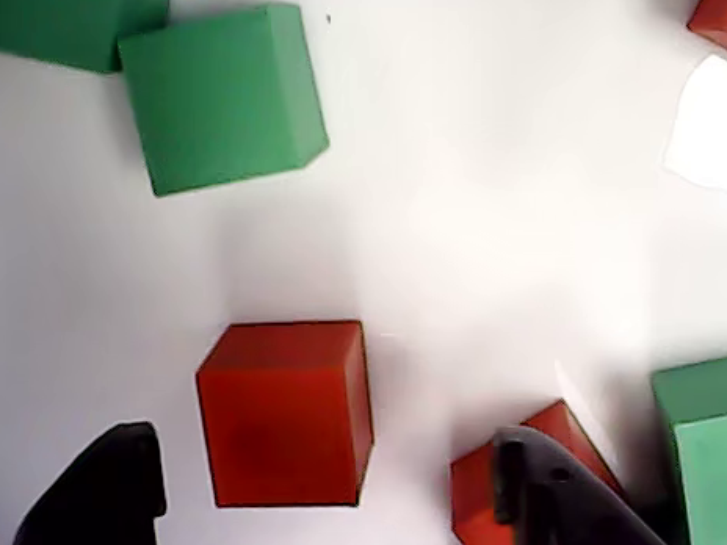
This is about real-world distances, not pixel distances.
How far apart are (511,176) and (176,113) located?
51 millimetres

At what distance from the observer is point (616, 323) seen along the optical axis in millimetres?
131

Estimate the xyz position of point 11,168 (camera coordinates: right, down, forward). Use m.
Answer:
(-0.061, -0.018, 0.138)

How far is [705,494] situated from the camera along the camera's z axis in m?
0.12

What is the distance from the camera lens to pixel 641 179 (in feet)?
0.41

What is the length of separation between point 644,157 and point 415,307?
1.70 inches

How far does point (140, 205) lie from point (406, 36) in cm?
5.1

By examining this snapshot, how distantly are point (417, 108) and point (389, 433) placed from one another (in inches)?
2.09

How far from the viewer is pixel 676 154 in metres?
0.12

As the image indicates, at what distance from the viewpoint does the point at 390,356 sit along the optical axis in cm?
13.8

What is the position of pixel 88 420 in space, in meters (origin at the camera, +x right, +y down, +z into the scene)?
(-0.050, 0.027, 0.148)

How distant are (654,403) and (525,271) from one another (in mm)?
31

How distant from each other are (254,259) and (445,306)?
0.03 metres

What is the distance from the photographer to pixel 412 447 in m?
0.14

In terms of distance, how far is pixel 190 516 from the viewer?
14.9 centimetres

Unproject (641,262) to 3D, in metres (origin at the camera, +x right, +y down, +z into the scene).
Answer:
(0.043, -0.002, 0.129)

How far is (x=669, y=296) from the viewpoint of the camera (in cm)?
12.9

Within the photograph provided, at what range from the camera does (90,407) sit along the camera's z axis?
14.7 centimetres
